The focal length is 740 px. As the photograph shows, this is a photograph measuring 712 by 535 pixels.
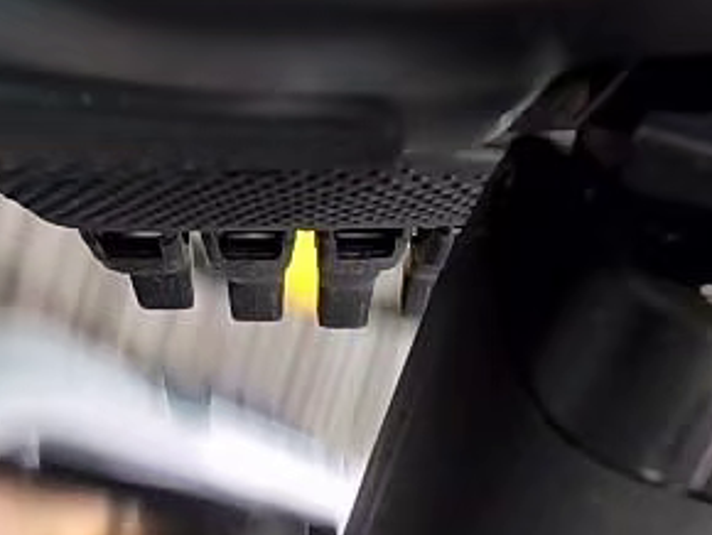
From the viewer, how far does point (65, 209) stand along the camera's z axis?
9.8 cm

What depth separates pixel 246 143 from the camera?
6.3 cm

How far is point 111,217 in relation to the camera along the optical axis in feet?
0.33

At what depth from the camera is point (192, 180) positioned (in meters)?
0.09

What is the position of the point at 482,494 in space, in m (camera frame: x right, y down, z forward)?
(0.012, 0.021, 0.066)

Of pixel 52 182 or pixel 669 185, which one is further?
pixel 52 182

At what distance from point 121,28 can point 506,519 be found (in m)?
0.05

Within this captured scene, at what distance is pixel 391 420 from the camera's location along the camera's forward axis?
0.260 feet

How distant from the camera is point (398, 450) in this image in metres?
0.08

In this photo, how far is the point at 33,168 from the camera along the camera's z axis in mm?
78

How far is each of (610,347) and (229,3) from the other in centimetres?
3.7

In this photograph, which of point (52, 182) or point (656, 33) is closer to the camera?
point (656, 33)

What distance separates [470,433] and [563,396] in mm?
10

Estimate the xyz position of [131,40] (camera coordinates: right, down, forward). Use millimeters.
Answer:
(-16, -15, 53)

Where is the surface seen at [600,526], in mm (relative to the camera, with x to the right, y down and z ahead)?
(21, 22, 62)

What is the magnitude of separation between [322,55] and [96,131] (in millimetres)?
20

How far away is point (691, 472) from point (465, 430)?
0.02 metres

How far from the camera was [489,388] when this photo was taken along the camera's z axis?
6.6cm

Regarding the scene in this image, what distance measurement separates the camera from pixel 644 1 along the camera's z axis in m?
0.05

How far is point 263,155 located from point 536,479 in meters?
0.04

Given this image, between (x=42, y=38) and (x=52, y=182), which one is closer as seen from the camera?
(x=42, y=38)
